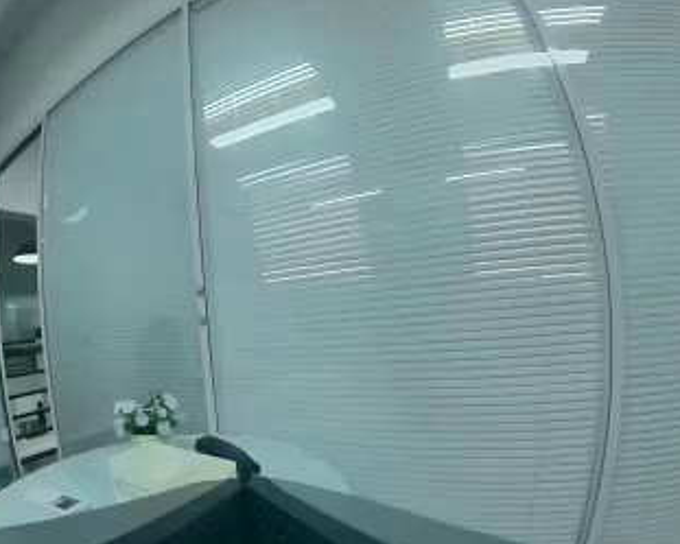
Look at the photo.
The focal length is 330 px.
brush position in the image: Not in the image
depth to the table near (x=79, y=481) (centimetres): 51
